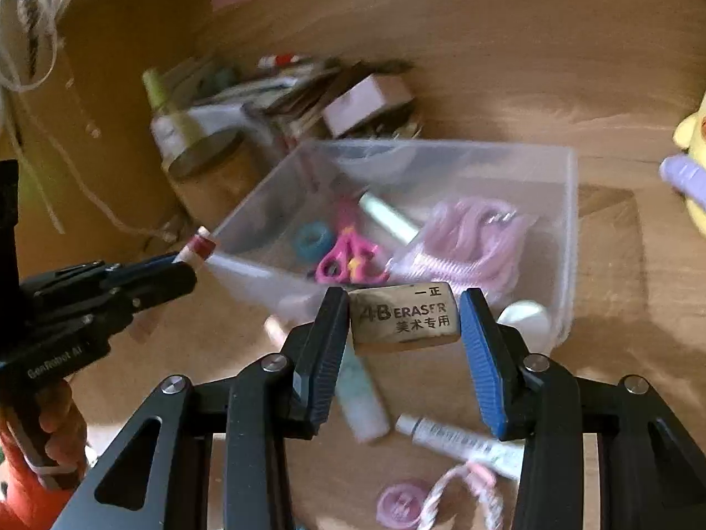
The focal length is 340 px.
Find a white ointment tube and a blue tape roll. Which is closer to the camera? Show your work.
White ointment tube: at (455, 443), depth ≈ 15.7 cm
Blue tape roll: at (313, 239), depth ≈ 31.3 cm
Depths: 15.7 < 31.3
Answer: white ointment tube
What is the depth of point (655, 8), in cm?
20.4
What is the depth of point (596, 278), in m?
0.23
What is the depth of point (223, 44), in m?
0.41
